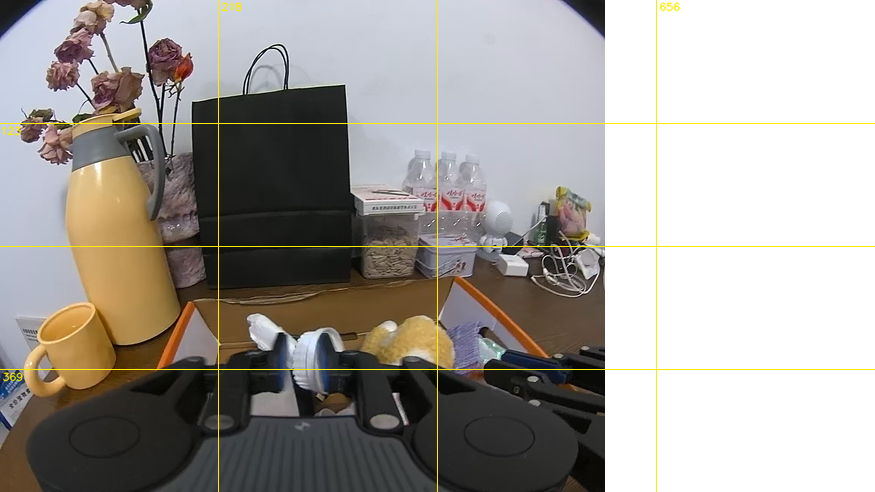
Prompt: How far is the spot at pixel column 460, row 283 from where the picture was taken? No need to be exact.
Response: I'd estimate 31 cm.

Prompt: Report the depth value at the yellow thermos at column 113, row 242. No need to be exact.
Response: I'd estimate 29 cm.

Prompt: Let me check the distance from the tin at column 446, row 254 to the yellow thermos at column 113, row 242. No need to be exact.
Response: Around 51 cm.

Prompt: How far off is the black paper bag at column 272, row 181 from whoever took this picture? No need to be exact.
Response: I'd estimate 43 cm.

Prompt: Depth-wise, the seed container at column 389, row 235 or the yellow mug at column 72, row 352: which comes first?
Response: The yellow mug sits closer.

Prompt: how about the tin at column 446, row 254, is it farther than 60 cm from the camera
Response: nope

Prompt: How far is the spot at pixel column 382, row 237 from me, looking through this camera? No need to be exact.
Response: Maybe 45 cm.

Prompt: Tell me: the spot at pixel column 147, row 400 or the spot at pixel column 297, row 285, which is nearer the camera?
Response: The spot at pixel column 147, row 400.

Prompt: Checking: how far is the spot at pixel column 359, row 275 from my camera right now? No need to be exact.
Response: The spot at pixel column 359, row 275 sits about 50 cm away.

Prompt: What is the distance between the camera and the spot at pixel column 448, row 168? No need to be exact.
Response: The spot at pixel column 448, row 168 sits about 49 cm away.

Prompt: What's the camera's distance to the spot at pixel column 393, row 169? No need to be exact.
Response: I'd say 52 cm.

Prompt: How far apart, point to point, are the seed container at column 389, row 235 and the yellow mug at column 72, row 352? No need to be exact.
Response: Roughly 49 cm.

